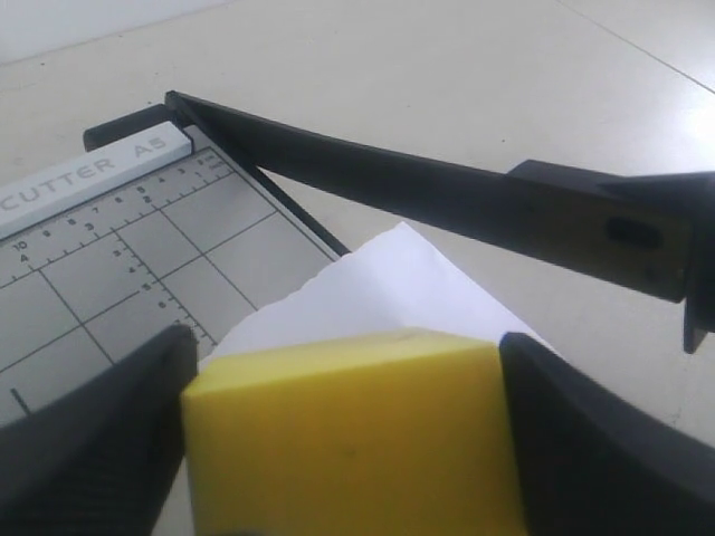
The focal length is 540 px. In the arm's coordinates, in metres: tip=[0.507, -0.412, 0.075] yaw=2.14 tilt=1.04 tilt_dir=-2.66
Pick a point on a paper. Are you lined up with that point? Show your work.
Paper: pixel (396, 284)
Going straight down, the gripper lands at: (295, 498)
Offset right in the picture ≈ 0.032 m
Offset up in the picture ≈ 0.074 m
Picture right, in the arm's axes = (cos(yaw), sin(yaw)) = (cos(2.14), sin(2.14)) = (-0.539, 0.842)
Picture up, in the arm's axes = (-sin(yaw), cos(yaw)) = (-0.842, -0.539)
Move = offset right × picture right + offset up × picture up = 0.032 × (-0.539, 0.842) + 0.074 × (-0.842, -0.539) = (-0.080, -0.013) m
Target = tip + move = (0.507, -0.412) + (-0.080, -0.013) = (0.427, -0.425) m
Length of the move = √((-0.080)² + (-0.013)²) = 0.081 m
Lined up (within 0.02 m)? 0.081 ≥ 0.02, so no
